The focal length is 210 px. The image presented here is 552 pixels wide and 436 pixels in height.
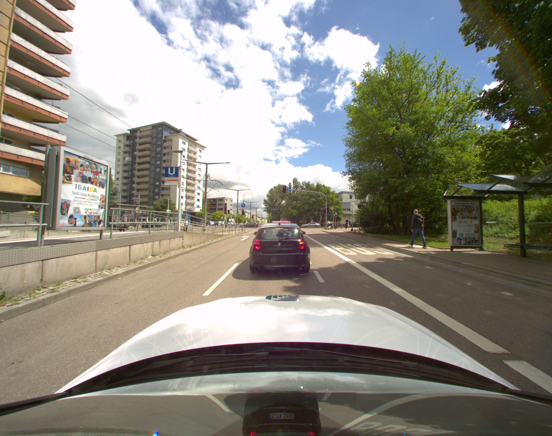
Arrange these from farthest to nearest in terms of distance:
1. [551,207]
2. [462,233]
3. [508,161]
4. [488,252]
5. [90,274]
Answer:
[508,161] > [551,207] > [462,233] > [488,252] > [90,274]

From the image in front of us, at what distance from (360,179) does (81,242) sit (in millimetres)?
15982

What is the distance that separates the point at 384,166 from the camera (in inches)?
660

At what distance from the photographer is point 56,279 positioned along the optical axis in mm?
4496

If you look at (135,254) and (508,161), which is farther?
(508,161)

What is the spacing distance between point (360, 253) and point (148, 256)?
8.50 meters

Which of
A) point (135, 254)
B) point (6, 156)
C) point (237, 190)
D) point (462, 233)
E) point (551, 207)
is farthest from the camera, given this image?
point (237, 190)

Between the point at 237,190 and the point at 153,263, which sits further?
the point at 237,190

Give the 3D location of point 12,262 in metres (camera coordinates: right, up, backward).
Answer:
(-4.85, -0.82, -3.75)

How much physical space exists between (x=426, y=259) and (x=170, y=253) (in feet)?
33.0

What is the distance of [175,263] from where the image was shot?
717 cm

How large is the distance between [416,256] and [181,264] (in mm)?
8979

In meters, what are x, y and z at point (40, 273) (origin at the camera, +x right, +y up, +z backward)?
(-4.90, -1.14, -4.22)

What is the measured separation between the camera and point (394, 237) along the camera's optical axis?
50.4ft

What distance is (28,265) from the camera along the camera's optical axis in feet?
13.1

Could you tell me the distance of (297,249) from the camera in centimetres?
547

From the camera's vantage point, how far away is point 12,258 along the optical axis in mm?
3768

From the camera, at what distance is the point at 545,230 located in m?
10.4

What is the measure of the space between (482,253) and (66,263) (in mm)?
13083

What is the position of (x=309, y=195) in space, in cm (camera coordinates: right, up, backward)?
(840, 593, -5911)

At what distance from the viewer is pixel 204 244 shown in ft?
38.1

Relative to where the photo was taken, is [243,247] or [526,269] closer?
[526,269]

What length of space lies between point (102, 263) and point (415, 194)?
1821cm
